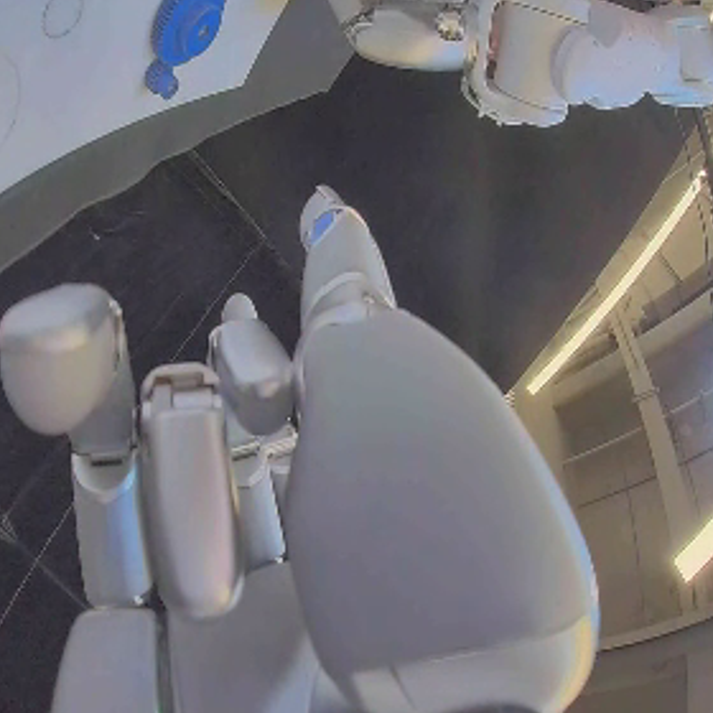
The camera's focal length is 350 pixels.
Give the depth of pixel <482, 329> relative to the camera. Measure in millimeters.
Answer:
Roughly 1311 millimeters from the viewpoint.
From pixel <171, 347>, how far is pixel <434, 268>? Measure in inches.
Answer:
34.7 inches
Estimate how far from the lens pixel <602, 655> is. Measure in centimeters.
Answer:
I'd say 117.8 centimeters.
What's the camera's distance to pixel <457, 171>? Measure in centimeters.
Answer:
103.0 centimeters or so.
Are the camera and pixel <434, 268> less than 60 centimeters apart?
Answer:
No.
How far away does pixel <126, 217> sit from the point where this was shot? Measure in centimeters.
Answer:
Pixel <126, 217> sits about 69.9 centimeters away.
